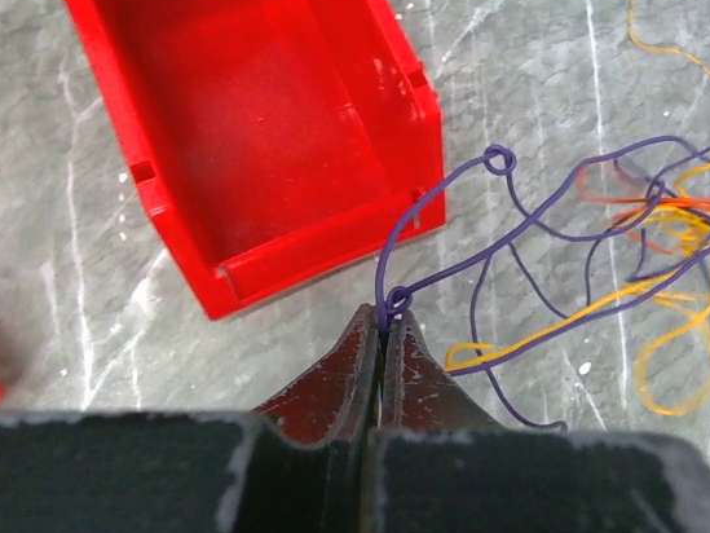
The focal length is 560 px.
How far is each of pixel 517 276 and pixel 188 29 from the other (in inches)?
8.68

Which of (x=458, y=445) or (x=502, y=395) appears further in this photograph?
(x=502, y=395)

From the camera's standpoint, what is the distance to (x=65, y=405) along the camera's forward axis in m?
0.269

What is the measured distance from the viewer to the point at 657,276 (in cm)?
31.7

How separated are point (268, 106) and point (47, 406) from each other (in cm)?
17.7

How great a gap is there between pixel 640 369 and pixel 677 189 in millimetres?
115

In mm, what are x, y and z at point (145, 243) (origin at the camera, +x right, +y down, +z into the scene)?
(-101, -11, 283)

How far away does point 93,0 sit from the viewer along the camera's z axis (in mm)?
222

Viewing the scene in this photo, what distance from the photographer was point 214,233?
0.936 feet

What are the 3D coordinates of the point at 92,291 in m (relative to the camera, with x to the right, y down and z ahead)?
(-0.123, 0.012, 0.277)

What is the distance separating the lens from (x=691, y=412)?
12.12 inches

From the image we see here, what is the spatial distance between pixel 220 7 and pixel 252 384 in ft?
0.651

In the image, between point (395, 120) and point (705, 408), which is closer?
point (395, 120)

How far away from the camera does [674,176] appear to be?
0.328 metres

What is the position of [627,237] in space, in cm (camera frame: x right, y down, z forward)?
(16.4, -1.7, 31.8)

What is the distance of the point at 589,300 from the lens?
12.18 inches

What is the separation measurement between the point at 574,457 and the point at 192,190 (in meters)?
0.275

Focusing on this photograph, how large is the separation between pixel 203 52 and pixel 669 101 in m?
0.282

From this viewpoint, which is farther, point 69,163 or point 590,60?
point 590,60

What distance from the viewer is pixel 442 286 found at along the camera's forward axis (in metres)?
0.299

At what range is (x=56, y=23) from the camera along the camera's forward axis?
0.959ft

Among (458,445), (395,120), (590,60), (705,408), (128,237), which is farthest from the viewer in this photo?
(590,60)

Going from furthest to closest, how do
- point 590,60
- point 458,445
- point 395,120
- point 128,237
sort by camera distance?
point 590,60 > point 128,237 > point 395,120 > point 458,445
